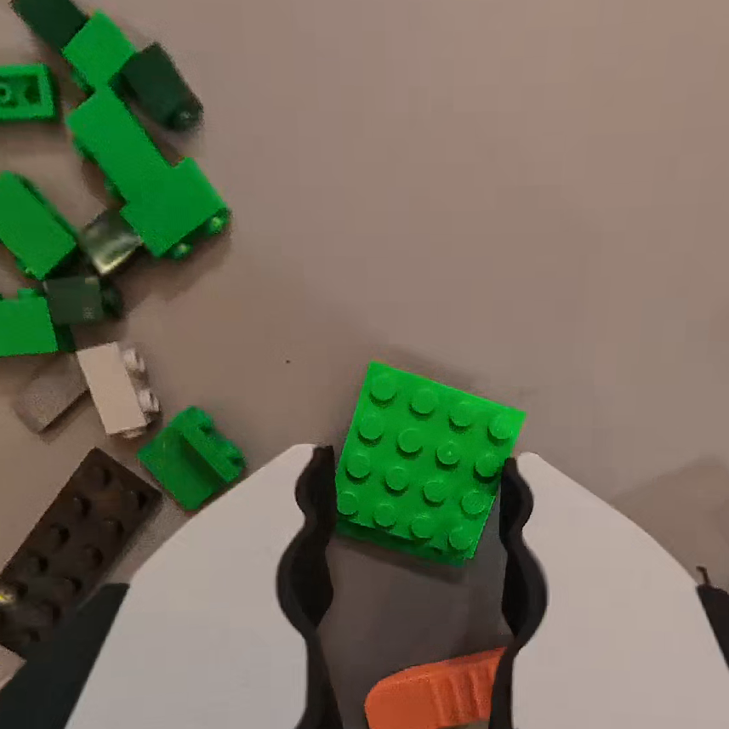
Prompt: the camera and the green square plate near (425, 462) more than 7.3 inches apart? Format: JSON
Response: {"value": false}

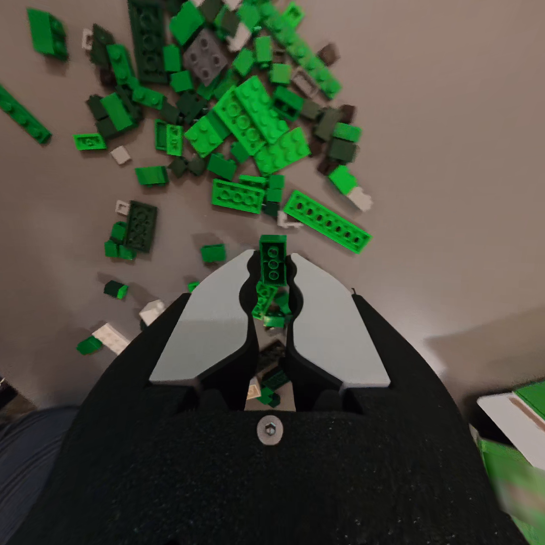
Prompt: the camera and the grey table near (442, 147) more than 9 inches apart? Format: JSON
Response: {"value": false}

